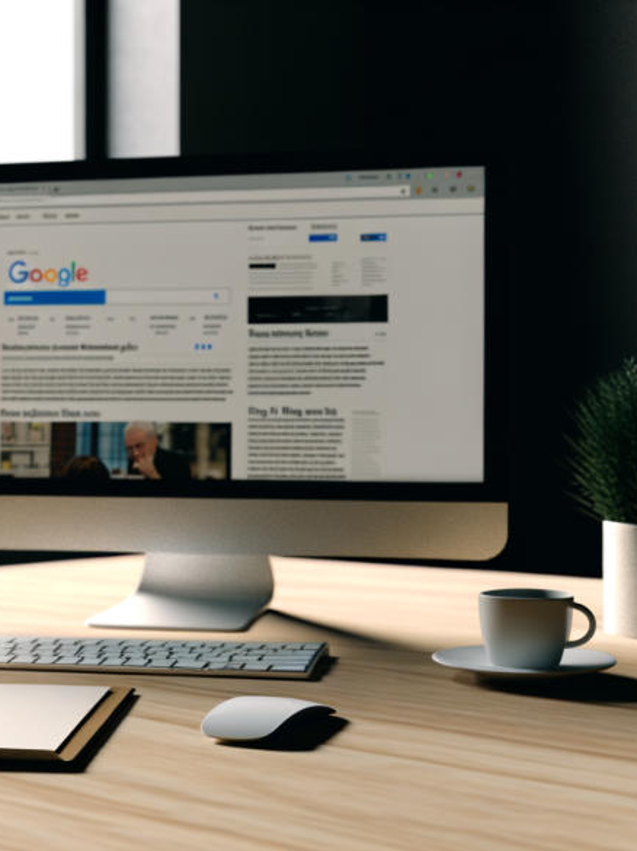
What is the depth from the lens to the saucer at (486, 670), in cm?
82.7
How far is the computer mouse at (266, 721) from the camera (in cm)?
65.8
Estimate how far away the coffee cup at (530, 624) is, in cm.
81.6
